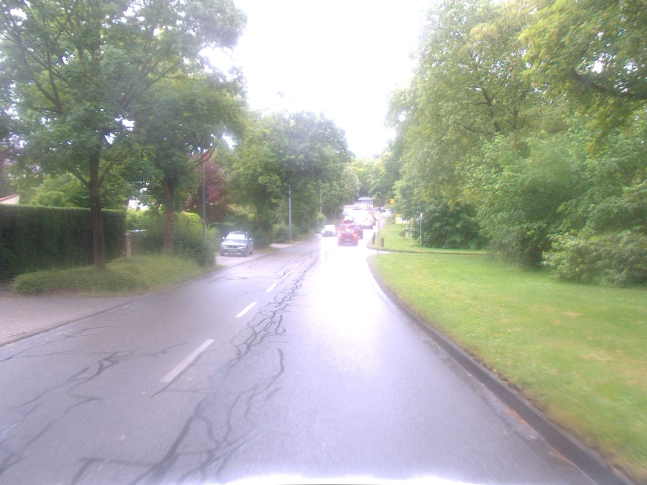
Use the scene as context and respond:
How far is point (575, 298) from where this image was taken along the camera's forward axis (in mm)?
13646

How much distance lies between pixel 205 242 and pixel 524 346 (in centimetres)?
2169

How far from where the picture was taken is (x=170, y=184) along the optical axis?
27314mm

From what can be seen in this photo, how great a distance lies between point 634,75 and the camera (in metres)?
15.9

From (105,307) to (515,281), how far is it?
11.8 metres

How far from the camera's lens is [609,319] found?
10378 millimetres

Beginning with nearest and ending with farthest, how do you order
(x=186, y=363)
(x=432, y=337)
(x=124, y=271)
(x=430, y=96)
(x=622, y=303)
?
1. (x=186, y=363)
2. (x=432, y=337)
3. (x=622, y=303)
4. (x=124, y=271)
5. (x=430, y=96)

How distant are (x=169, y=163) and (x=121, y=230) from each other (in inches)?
243

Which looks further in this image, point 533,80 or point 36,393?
point 533,80

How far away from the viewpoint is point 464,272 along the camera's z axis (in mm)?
25570

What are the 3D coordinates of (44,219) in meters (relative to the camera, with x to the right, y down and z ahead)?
(-10.03, -0.78, 23.52)

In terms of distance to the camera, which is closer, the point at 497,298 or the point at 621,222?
the point at 497,298

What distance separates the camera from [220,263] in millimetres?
36321

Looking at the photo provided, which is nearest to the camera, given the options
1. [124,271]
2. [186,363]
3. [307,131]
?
[186,363]

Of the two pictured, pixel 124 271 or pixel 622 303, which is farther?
pixel 124 271

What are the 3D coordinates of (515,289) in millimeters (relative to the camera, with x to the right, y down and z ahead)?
(4847, 1117, 16429)

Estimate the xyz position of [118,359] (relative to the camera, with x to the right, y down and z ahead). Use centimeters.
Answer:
(-274, 149, 876)

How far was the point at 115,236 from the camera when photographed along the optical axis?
98.8 feet

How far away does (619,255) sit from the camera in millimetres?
17182

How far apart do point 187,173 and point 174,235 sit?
8.13 feet

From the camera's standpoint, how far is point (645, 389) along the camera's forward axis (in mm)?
5798

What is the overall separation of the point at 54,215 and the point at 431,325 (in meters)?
17.8

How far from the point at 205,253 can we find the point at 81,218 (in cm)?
527
